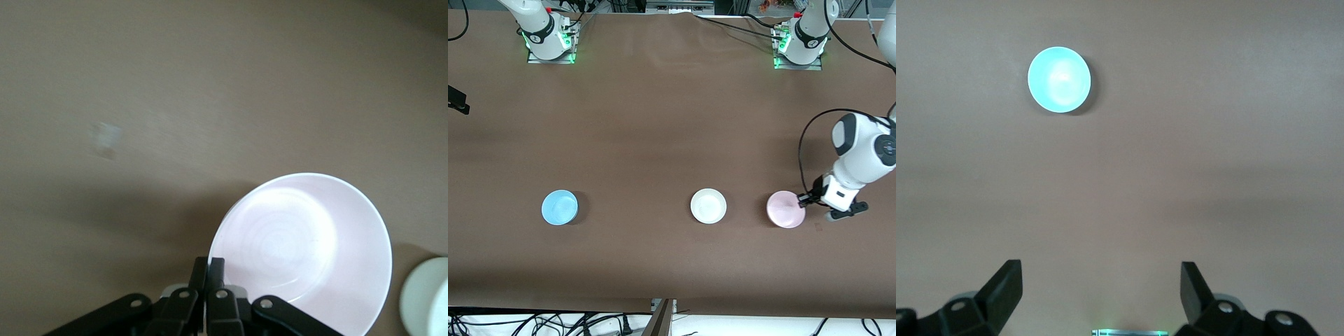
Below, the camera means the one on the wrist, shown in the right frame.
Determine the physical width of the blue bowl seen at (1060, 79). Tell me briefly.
The span of the blue bowl seen at (1060, 79) from edge to edge is 12.1 cm.
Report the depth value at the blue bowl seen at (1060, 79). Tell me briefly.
The camera is separated from the blue bowl seen at (1060, 79) by 54.3 cm.
